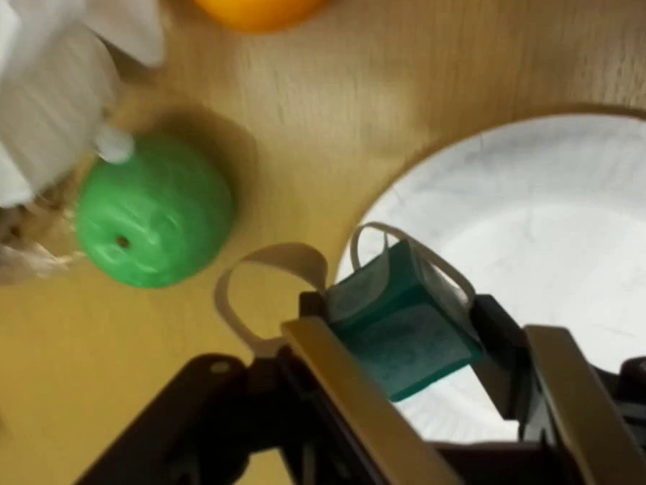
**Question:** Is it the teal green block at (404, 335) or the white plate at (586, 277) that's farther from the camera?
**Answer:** white plate

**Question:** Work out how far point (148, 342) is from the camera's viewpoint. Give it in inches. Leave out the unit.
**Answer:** 15.4

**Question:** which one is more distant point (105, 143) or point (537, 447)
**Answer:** point (105, 143)

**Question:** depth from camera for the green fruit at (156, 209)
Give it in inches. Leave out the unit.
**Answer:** 10.2

